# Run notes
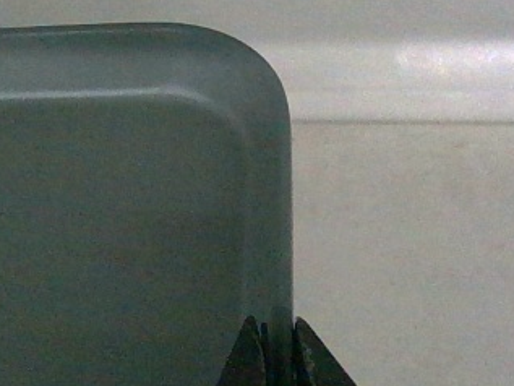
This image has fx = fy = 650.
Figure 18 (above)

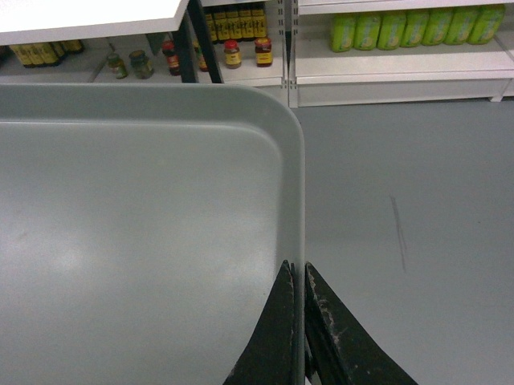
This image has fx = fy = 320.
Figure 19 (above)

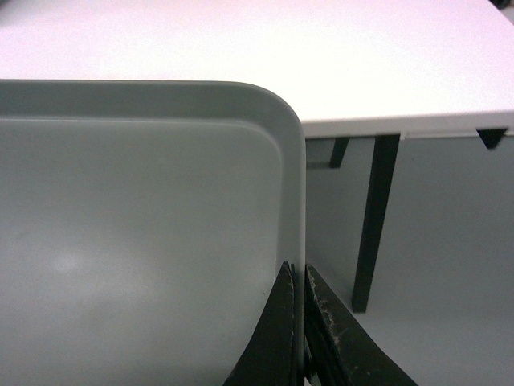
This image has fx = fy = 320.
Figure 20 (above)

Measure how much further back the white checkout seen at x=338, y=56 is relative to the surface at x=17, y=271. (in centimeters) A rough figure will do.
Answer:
28 cm
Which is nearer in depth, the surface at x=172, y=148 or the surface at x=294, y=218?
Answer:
The surface at x=294, y=218
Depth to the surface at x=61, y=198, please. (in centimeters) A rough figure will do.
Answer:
13 cm
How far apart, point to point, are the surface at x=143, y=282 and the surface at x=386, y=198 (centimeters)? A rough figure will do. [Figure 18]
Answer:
20 cm
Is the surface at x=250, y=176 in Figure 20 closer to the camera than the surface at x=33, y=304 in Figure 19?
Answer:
No
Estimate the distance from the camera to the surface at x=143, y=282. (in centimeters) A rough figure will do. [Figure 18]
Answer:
12 cm
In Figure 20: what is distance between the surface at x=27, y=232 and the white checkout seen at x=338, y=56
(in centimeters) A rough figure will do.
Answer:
38 cm
